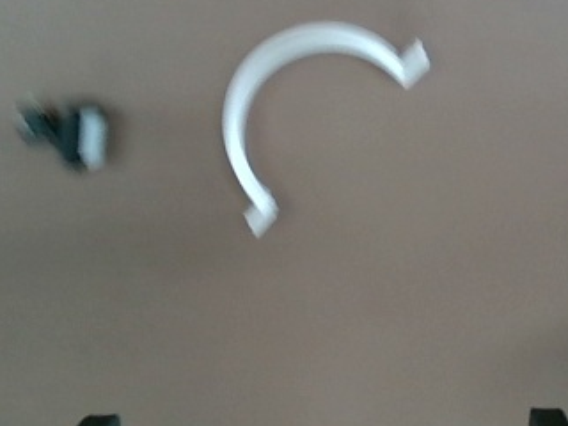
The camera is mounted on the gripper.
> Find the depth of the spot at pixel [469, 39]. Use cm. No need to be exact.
about 52 centimeters
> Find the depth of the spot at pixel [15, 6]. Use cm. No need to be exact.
about 56 centimeters
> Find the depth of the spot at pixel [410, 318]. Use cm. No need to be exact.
about 60 centimeters
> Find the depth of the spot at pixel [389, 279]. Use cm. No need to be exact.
about 59 centimeters
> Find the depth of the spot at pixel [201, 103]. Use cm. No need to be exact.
about 56 centimeters
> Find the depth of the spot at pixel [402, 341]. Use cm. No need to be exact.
about 61 centimeters
